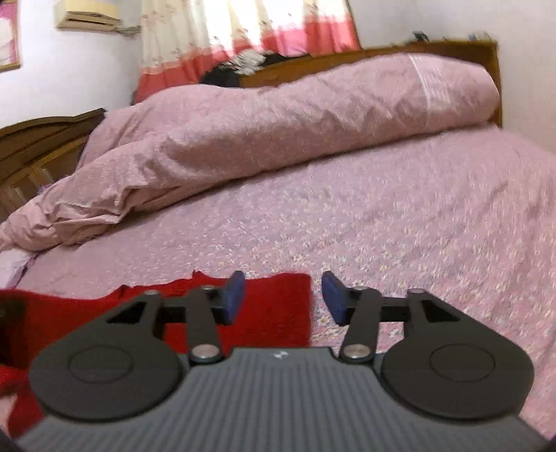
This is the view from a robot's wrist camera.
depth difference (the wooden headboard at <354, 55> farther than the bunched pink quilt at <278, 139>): 134.4 cm
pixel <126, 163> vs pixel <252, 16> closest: pixel <126, 163>
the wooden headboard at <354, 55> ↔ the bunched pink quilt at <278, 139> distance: 191.3 cm
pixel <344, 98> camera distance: 51.8 cm
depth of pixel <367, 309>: 7.8 cm
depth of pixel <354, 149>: 54.1 cm
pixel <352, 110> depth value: 50.8 cm
